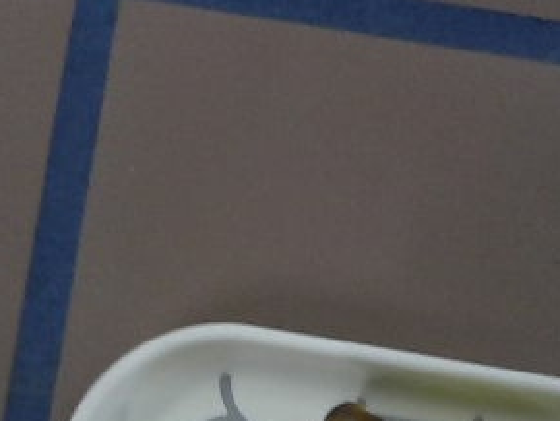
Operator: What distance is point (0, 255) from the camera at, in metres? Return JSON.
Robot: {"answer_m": 0.200}
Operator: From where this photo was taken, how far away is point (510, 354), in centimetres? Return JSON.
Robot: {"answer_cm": 19.3}
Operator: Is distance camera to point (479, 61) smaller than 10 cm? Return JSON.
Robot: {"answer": false}
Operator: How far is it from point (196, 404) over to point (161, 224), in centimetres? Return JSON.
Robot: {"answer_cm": 4.0}
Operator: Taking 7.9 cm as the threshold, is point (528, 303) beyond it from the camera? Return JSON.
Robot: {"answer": true}
